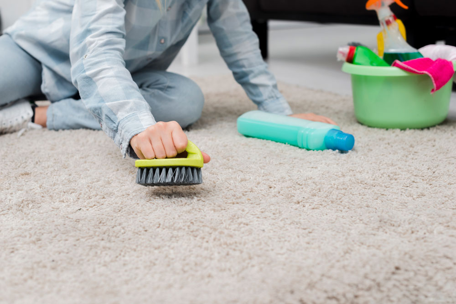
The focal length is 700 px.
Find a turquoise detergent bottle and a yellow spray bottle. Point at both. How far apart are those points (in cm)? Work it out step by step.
Turquoise detergent bottle: pixel (294, 131), depth: about 157.5 cm
Yellow spray bottle: pixel (383, 33), depth: about 174.5 cm
Gap in the image plane: about 34.7 cm
Depth gap = 174.5 - 157.5 = 17.0 cm
Distance = sqrt(gap in the image plane^2 + depth gap^2) = sqrt(34.7^2 + 17.0^2) = 38.6 cm
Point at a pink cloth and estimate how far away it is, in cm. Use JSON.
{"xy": [430, 69], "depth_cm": 156.2}
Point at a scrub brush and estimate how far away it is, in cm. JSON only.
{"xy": [172, 169], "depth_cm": 123.7}
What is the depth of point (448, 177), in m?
1.366
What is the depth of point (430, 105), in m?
1.653
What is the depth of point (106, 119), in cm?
135.2
